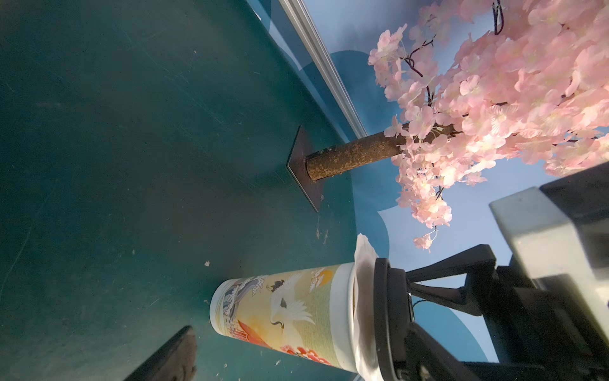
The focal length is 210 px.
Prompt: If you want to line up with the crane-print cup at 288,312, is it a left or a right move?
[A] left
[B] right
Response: A

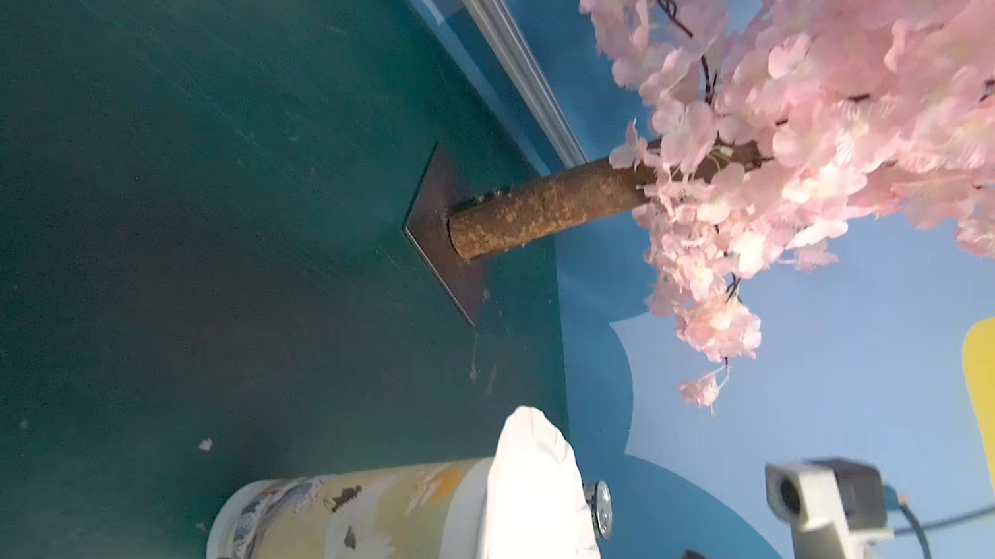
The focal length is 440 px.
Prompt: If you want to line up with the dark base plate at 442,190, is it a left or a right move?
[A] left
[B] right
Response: A

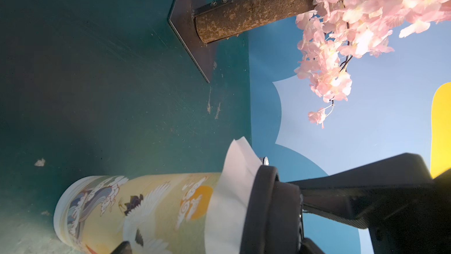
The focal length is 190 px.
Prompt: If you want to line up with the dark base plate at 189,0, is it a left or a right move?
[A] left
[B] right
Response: A

